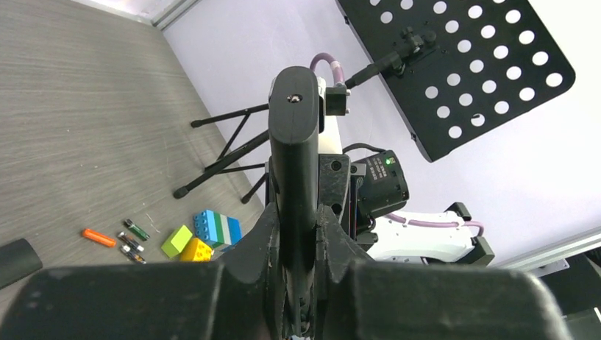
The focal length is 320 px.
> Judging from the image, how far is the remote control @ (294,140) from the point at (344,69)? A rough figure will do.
78cm or so.
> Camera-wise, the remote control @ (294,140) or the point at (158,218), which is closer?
Should be the remote control @ (294,140).
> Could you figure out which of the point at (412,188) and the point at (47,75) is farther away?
I think the point at (412,188).
